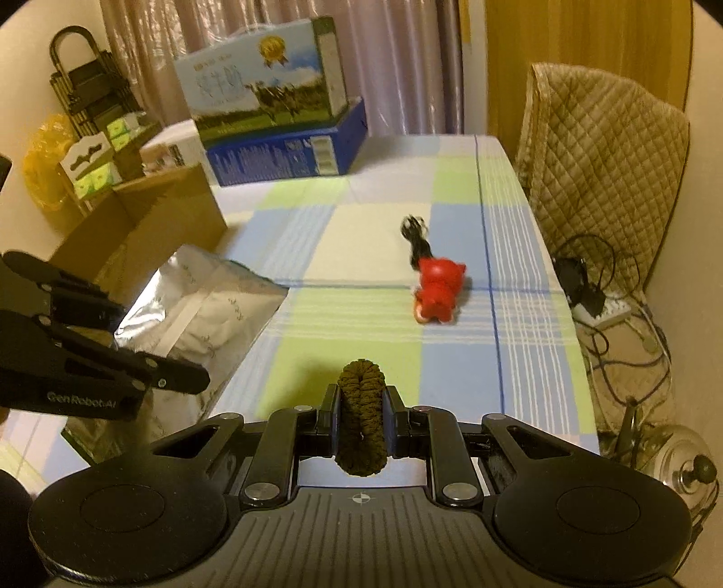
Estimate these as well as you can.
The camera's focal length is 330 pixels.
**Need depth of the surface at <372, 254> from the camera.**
16.6 inches

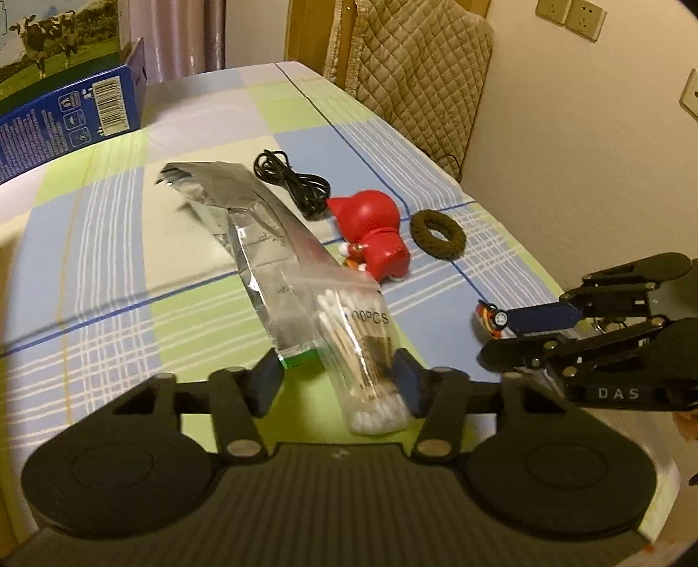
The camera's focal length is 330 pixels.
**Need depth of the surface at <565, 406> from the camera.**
2.5 inches

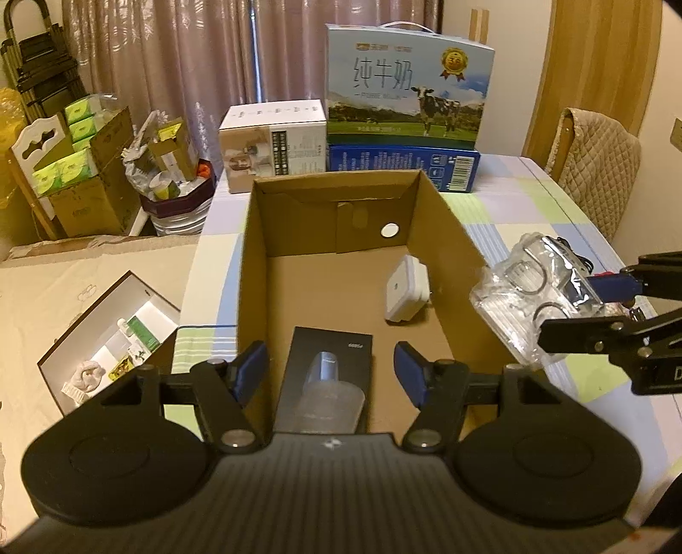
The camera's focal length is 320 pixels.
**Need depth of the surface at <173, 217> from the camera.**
39.5 inches

